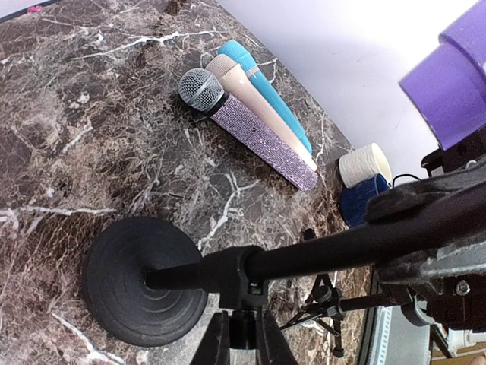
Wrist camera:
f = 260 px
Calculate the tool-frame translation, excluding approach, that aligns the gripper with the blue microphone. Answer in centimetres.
left 1.2, up 12.9

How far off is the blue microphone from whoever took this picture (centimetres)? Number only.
37.8

